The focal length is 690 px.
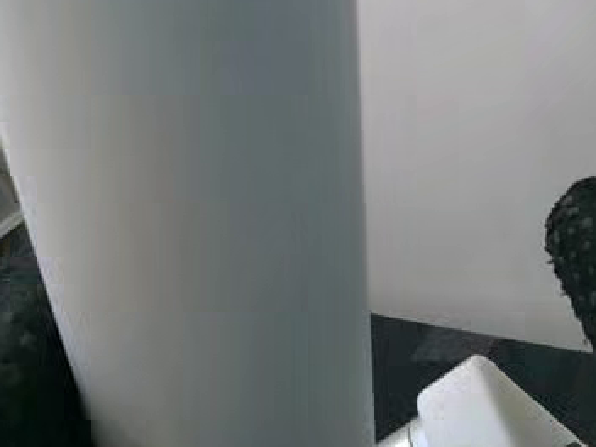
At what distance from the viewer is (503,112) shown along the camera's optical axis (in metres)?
0.423

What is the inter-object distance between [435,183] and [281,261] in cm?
43.4

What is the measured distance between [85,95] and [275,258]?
24 millimetres

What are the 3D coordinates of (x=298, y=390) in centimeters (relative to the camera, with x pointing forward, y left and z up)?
(7.3, 0.0, -1.7)

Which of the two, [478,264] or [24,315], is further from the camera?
[478,264]

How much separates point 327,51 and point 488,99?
0.381 m

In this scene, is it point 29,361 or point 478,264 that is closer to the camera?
point 29,361

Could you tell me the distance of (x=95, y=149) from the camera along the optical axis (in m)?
0.061

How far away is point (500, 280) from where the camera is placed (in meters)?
0.510

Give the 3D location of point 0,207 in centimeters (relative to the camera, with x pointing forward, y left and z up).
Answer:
(84.5, 36.3, 2.1)

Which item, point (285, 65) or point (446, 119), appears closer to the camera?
point (285, 65)

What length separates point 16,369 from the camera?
0.227 feet

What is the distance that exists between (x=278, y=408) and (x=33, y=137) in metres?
0.036

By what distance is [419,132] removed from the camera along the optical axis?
1.545 ft

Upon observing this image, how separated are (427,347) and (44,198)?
0.469 m

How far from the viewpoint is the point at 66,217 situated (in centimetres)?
6.4

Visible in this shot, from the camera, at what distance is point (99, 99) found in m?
0.060

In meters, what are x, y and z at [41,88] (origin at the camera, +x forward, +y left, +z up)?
(0.060, 0.023, 0.012)

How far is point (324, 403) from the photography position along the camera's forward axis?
76mm

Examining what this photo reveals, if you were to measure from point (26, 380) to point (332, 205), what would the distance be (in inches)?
1.38

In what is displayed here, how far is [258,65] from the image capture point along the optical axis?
0.199ft
